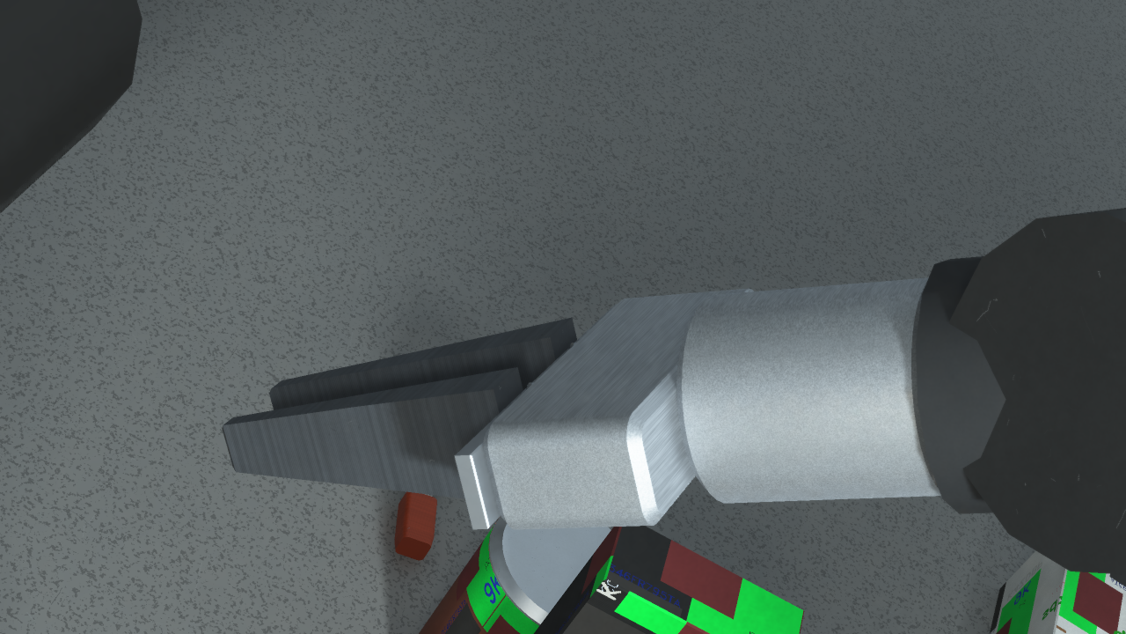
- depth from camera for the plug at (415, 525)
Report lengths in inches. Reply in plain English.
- The depth is 41.6 in.
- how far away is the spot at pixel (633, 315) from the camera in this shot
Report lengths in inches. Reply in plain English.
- It's 28.3 in away.
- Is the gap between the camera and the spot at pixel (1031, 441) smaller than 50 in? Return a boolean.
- true
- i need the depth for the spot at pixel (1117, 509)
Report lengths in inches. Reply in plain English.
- About 22.7 in from the camera.
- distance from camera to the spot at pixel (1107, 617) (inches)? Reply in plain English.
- Approximately 45.1 in.
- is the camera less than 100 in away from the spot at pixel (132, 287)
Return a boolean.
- true
